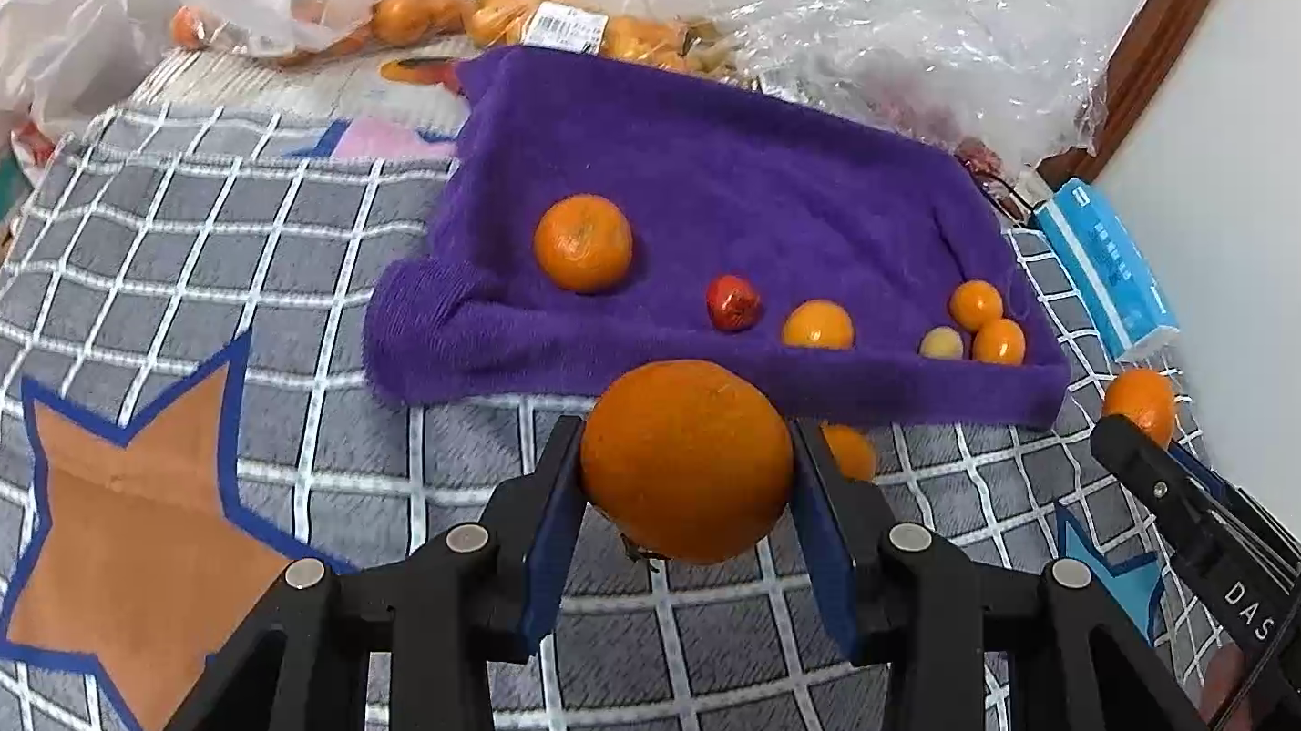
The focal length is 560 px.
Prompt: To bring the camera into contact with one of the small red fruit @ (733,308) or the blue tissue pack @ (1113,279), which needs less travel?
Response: the small red fruit

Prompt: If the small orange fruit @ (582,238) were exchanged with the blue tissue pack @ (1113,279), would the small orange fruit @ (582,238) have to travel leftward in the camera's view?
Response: no

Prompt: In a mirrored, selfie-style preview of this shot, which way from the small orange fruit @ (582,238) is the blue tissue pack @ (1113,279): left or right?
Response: left

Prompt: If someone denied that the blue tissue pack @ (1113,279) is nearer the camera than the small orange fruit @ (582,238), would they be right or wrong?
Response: right

